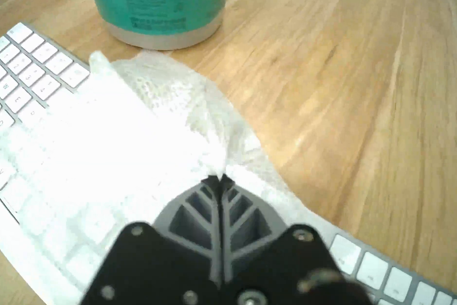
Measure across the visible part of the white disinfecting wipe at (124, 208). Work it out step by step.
Physical size ≈ 15.2 cm
Edges: (30, 286), (240, 115)
Size in pixels = sqrt((240 - 30)^2 + (286 - 115)^2) = 271 px
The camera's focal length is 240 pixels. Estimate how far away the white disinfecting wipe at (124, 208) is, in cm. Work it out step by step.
Depth = focal length * physical size / size in pixels = 240 * 15.2 / 271 = 13.5 cm
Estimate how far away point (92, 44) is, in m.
0.181
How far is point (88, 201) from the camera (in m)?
0.115
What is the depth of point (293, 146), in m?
0.151
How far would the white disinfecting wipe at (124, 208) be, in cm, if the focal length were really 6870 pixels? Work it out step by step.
Depth = focal length * physical size / size in pixels = 6870 * 15.2 / 271 = 385.3 cm
